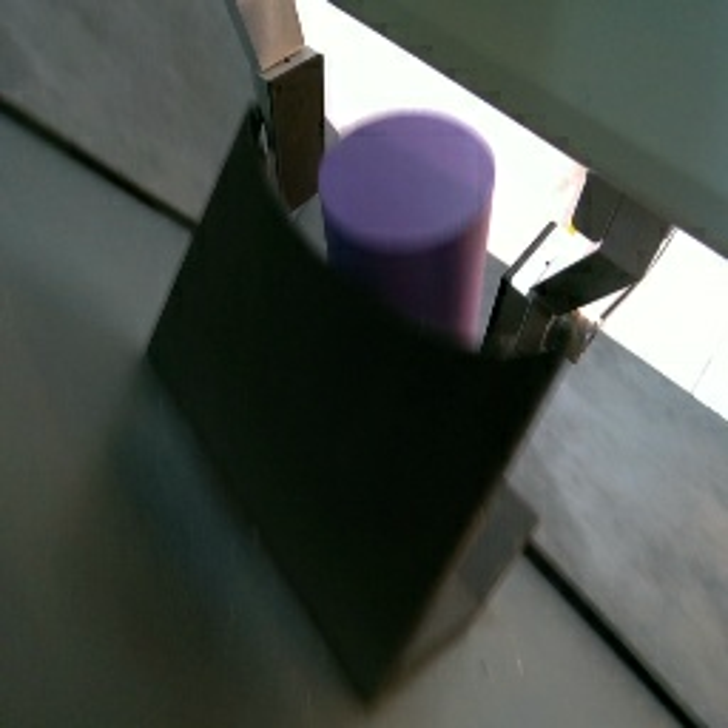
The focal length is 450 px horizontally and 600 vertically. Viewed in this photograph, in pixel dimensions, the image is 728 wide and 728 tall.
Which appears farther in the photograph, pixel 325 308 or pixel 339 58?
pixel 339 58

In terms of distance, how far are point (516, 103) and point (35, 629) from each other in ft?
0.318

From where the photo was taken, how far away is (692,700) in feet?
0.795

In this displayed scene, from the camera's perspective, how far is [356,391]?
112 millimetres

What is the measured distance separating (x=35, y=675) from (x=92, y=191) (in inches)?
10.60

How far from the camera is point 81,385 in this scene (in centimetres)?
11.8

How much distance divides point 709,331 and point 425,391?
49.3 centimetres

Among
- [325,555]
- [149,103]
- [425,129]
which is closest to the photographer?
[325,555]

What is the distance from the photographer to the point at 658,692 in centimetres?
24.7

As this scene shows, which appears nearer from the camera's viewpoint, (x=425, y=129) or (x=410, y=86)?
(x=425, y=129)

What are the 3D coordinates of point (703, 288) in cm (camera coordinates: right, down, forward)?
(36.3, -6.1, 45.9)

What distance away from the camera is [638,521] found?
30.0 centimetres

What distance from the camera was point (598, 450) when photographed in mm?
332

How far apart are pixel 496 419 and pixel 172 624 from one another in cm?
7.0

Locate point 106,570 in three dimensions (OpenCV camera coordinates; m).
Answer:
(-0.046, 0.028, 0.081)

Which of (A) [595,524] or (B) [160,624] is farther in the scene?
(A) [595,524]

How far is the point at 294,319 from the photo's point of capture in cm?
12.6

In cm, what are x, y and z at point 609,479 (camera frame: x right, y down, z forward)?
(18.3, 6.1, 31.8)

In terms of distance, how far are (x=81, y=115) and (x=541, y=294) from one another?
0.330m

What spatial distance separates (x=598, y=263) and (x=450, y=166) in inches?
1.90

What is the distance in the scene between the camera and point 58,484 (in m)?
0.088

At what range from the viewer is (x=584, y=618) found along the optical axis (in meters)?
0.269

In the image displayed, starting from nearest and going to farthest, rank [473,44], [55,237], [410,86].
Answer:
[473,44]
[55,237]
[410,86]
